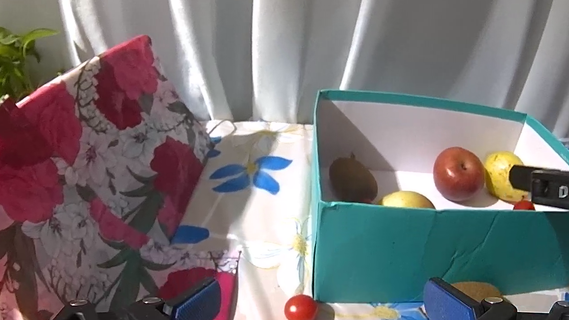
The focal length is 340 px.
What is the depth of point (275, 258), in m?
0.313
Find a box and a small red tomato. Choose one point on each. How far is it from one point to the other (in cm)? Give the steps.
Box: at (371, 252), depth ≈ 23.4 cm
Small red tomato: at (301, 309), depth ≈ 25.0 cm
Difference across the image ≈ 6.9 cm
Depth difference = 25.0 − 23.4 = 1.6 cm
Total distance = √(difference across the image² + depth difference²) = √(6.9² + 1.6²) = 7.1 cm
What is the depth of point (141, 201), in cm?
30.2
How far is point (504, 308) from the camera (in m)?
0.086
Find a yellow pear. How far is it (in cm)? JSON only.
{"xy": [401, 198], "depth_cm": 30.5}
